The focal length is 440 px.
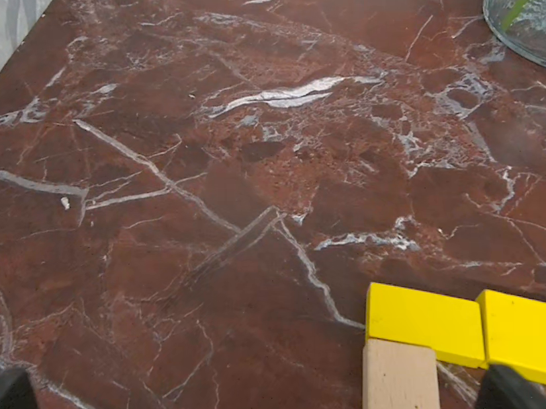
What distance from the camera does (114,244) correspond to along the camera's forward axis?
0.25m

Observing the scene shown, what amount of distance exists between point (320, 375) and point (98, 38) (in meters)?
0.28

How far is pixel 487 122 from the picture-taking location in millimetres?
293

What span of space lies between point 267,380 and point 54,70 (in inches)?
10.07

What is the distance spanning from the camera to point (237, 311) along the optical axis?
231 mm

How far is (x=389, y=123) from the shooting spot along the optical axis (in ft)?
0.96

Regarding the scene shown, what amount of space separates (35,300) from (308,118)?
0.19m

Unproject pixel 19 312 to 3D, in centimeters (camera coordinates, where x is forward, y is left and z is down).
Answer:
(23.0, 12.9, 5.0)

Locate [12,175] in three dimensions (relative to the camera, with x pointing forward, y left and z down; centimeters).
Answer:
(27.2, 16.3, -1.8)

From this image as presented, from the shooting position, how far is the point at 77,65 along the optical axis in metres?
0.32

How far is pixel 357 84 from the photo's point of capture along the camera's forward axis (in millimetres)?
311

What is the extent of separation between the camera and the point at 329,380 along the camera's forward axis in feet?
0.71

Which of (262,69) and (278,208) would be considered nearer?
(278,208)

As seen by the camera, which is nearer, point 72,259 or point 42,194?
point 72,259

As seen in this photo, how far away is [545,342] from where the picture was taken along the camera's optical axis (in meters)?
0.21

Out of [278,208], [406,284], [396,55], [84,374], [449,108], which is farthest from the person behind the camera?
[396,55]

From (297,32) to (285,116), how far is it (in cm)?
8.6

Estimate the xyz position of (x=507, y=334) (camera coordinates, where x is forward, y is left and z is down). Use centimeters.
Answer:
(21.2, -10.3, 5.2)

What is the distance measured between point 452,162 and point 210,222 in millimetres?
150

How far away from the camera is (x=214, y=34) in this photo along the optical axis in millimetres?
340

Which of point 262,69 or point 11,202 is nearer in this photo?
point 11,202

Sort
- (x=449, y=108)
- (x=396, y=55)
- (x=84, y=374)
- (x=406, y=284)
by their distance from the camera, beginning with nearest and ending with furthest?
(x=84, y=374) < (x=406, y=284) < (x=449, y=108) < (x=396, y=55)

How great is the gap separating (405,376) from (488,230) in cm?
9.7
